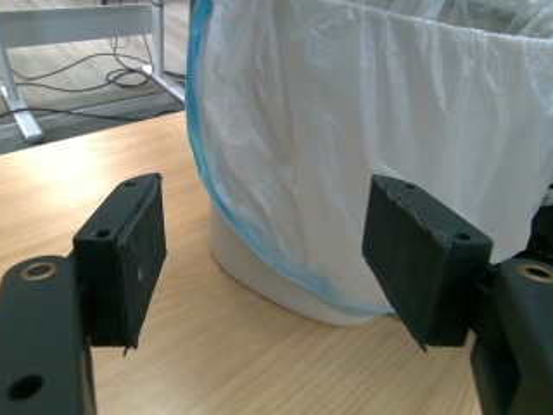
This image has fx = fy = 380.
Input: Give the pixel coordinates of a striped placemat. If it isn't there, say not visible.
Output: not visible
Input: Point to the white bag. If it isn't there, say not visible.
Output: (394,130)
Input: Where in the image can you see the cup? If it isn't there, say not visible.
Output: not visible
